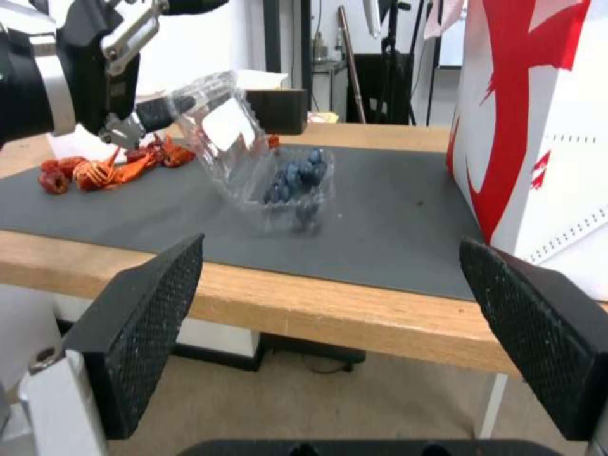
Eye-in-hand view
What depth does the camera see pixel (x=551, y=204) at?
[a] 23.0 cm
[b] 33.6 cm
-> a
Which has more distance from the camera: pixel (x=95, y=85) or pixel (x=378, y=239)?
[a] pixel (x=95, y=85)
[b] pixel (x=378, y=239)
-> b
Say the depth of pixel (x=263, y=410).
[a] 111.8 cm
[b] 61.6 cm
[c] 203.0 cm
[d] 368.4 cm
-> a
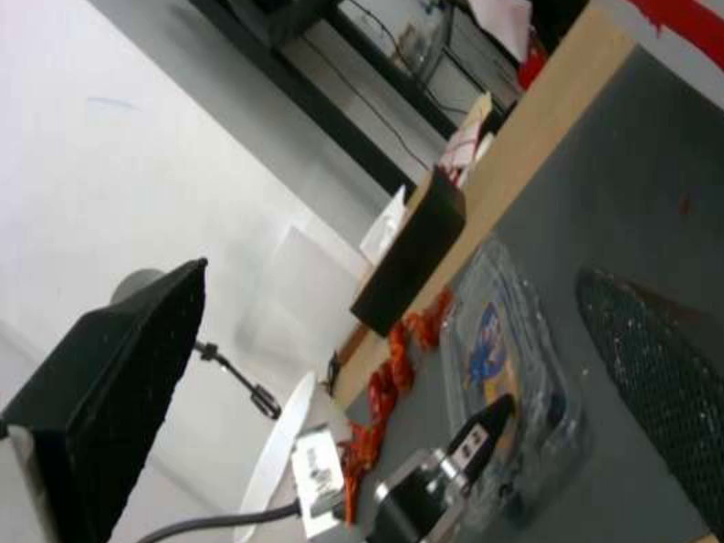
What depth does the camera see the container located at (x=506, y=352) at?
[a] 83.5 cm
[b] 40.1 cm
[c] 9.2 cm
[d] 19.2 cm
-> b
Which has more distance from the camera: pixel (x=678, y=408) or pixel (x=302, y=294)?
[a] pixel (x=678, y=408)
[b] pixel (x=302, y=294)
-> b
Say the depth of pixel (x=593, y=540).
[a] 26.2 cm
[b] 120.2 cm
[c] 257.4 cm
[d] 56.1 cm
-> a
